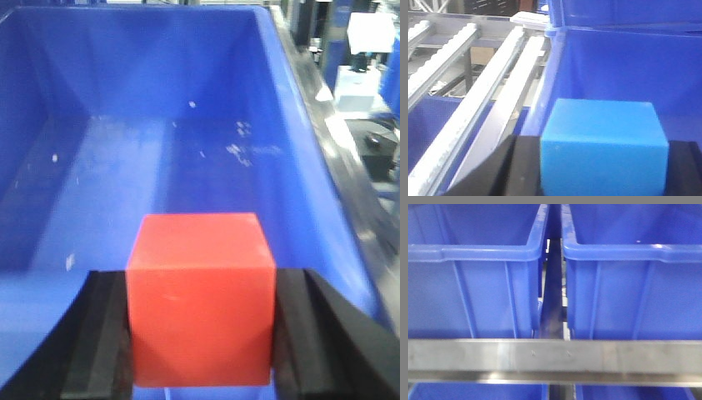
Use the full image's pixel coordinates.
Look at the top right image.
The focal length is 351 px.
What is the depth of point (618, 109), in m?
0.117
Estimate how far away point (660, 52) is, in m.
0.643
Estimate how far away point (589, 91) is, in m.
0.677
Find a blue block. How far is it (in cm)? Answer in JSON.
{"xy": [605, 174], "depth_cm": 9.8}
